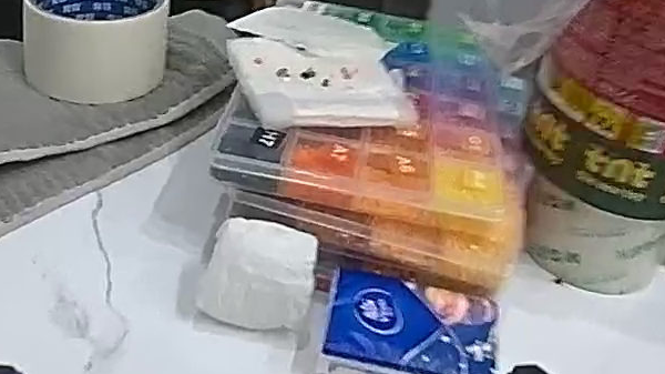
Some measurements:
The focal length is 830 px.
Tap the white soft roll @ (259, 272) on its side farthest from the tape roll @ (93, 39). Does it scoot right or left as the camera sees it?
left

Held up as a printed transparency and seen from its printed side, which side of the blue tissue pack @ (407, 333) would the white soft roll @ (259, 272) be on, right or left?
left

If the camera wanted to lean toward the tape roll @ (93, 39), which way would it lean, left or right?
left

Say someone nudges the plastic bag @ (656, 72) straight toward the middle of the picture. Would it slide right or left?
left

